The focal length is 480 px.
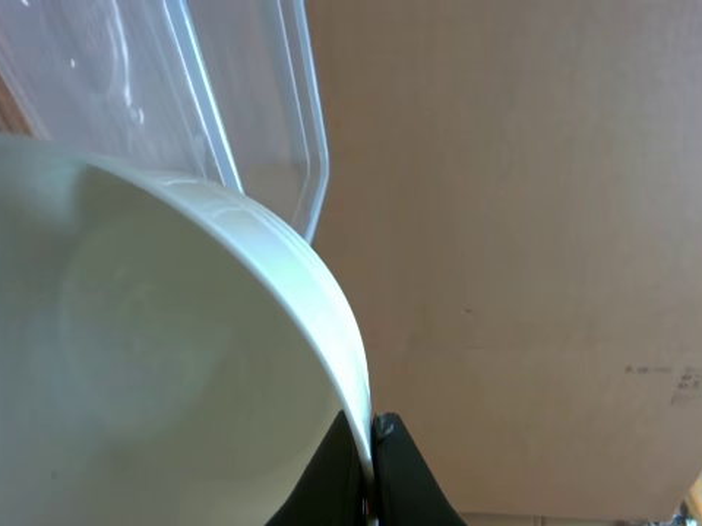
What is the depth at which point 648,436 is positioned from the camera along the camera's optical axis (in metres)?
0.96

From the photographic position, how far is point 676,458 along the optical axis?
1.01 metres

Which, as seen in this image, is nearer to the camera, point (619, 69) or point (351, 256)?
point (619, 69)

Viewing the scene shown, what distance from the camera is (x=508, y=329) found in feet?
2.64

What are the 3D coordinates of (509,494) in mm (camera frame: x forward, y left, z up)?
(1180, -402, -587)

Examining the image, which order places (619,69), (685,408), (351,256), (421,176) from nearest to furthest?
(619,69), (421,176), (351,256), (685,408)

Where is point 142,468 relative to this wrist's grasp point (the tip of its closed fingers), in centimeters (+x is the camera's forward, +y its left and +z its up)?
(1.5, 5.0, -1.3)

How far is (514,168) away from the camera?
24.27 inches

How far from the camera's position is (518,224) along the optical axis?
0.67 m

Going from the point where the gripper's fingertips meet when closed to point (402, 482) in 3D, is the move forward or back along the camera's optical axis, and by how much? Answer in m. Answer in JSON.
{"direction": "back", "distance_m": 0.031}

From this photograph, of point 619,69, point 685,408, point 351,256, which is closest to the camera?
point 619,69

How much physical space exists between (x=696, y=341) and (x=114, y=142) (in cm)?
89.2

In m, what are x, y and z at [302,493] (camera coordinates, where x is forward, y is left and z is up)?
(0.062, 0.006, -0.030)

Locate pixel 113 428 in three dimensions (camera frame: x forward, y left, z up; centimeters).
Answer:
(11.0, 5.4, -3.8)

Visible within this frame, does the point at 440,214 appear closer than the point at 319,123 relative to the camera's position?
No

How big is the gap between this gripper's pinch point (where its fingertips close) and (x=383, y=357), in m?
0.81

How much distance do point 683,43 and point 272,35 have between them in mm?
450

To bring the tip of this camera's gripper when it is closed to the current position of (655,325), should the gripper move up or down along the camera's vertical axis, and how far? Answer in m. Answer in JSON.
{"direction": "down", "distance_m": 0.068}

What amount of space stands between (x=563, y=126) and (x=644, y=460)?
85.7 cm

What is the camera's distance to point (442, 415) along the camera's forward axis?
0.99 m

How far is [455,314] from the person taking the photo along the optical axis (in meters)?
0.80

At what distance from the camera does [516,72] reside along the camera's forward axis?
542 millimetres

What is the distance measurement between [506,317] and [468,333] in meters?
0.07

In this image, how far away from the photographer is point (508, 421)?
3.197ft

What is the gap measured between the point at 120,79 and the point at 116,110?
2.0 centimetres

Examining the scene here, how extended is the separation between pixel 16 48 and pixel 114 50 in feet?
0.24
